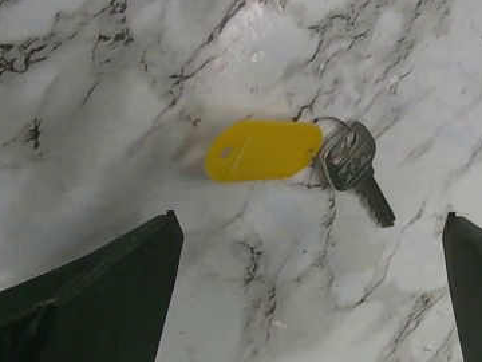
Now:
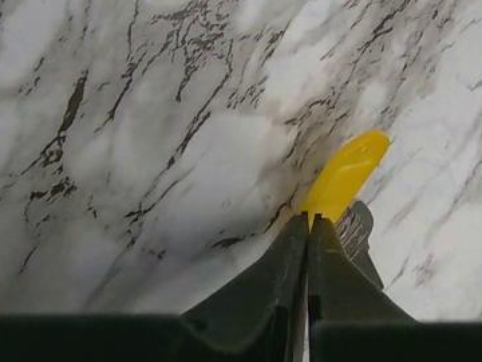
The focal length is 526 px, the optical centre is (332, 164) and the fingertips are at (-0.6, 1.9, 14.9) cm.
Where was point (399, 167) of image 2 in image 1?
[415, 101]
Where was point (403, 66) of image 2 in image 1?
[418, 2]
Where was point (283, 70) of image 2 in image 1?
out of view
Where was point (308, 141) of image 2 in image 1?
[329, 51]
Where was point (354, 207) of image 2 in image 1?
[352, 126]
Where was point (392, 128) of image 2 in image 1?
[409, 59]
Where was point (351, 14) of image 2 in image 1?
out of view
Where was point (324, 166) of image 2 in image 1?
[343, 80]
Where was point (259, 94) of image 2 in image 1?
out of view
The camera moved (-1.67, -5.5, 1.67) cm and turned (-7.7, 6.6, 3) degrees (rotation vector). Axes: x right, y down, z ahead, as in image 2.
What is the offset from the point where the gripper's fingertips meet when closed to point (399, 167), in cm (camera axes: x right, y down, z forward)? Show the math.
In image 1: (415, 101)
Lens distortion: small
Without the rotation = (415, 101) rotated by (7.7, -6.6, -3) degrees = (350, 26)
Shift in y = 26 - 167 = -141 px
Pixels from centre = 26 - 164 = -138 px
Depth = (focal length · move down - pixels from centre · move ahead) / shift = (526 · (-5.5) - (-138) · 1.67) / (-141) = (-2893 - (-230.46)) / (-141) = -2662.54 / (-141) = 18.9 cm
Right of the camera = (x - centre x) · depth / focal length = (399 - 332) · 18.9 / 526 = 2.4 cm
Down from the camera = (y - centre y) · depth / focal length = (167 - 164) · 18.9 / 526 = 0.1 cm
Offset = (right, down, depth) - fingertips = (2.4, 0.1, 18.9) - (-0.6, 1.9, 14.9) = (3.0, -1.8, 4.0) cm
Between the fingers? no
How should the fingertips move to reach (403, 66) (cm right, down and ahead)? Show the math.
In image 1: (418, 2)
Lens distortion: small
Without the rotation = (418, 2) rotated by (7.7, -6.6, -3) degrees = (349, -80)
Shift in y = -80 - 66 = -146 px
Pixels from centre = -80 - 164 = -244 px
Depth = (focal length · move down - pixels from centre · move ahead) / shift = (526 · (-5.5) - (-244) · 1.67) / (-146) = (-2893 - (-407.48)) / (-146) = -2485.52 / (-146) = 17.0 cm
Right of the camera = (x - centre x) · depth / focal length = (403 - 332) · 17.0 / 526 = 2.3 cm
Down from the camera = (y - centre y) · depth / focal length = (66 - 164) · 17.0 / 526 = -3.2 cm
Offset = (right, down, depth) - fingertips = (2.3, -3.2, 17.0) - (-0.6, 1.9, 14.9) = (2.9, -5.1, 2.1) cm
Between the fingers? no
